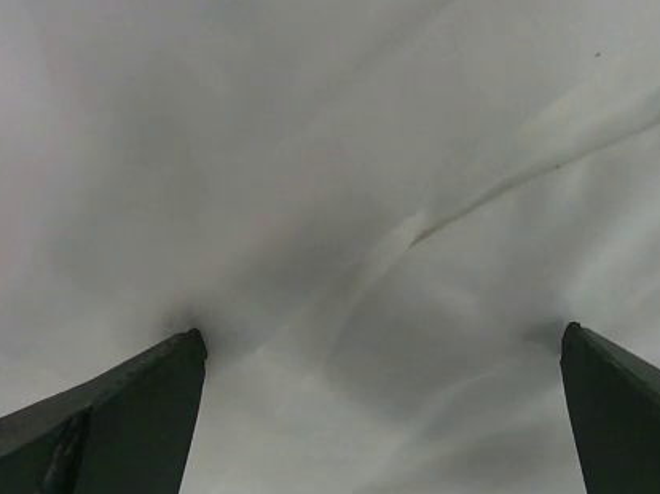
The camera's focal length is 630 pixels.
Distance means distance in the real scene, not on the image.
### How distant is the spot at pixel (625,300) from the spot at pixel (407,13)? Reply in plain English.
The distance is about 8.3 cm.

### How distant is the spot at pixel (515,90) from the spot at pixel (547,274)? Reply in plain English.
The distance is about 4.4 cm.

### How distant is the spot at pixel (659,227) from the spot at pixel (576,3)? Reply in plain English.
The distance is about 5.2 cm.

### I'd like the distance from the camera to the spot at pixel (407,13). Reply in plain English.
Somewhere near 13.1 cm.

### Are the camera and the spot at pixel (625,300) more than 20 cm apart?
no

